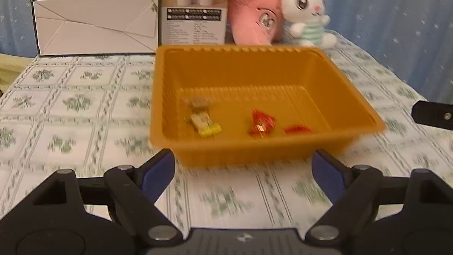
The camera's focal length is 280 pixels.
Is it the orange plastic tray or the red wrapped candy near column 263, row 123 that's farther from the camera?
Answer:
the orange plastic tray
